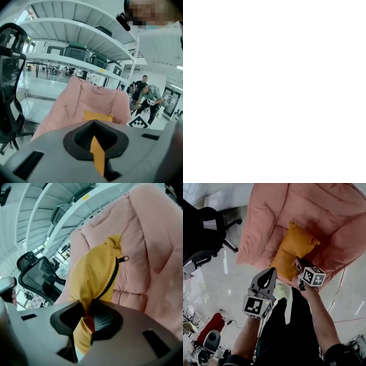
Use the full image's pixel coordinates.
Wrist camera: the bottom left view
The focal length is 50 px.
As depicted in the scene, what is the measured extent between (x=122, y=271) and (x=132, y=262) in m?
0.079

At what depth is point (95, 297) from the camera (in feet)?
0.324

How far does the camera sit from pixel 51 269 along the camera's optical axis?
2.190 feet

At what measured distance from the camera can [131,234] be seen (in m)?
0.182

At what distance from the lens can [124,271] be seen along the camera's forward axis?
0.945 ft

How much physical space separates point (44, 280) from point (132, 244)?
90.3 centimetres

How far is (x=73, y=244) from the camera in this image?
1.294 ft

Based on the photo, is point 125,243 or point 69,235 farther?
point 69,235

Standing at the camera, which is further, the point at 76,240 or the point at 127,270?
the point at 76,240

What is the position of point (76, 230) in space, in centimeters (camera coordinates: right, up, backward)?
(-12.8, 37.9, -37.8)

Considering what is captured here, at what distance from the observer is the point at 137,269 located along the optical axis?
22.9cm

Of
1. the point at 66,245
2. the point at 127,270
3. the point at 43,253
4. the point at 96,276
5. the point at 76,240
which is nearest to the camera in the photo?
the point at 96,276

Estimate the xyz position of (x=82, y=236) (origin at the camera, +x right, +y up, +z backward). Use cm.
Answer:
(-6.5, 29.2, -35.8)

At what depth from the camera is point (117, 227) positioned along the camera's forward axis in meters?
0.203

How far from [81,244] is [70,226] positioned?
0.514 m

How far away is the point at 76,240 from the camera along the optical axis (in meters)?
0.376

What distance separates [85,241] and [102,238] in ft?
0.476
